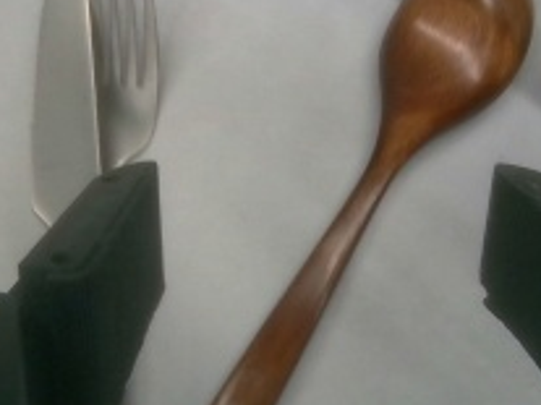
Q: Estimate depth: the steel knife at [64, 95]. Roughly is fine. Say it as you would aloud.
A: Seven inches
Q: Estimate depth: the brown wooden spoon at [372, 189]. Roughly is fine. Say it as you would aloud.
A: Seven inches
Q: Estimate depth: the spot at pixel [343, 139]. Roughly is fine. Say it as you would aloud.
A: Seven inches
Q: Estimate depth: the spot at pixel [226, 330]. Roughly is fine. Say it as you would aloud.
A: Seven inches
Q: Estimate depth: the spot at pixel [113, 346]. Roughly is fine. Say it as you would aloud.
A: Three inches
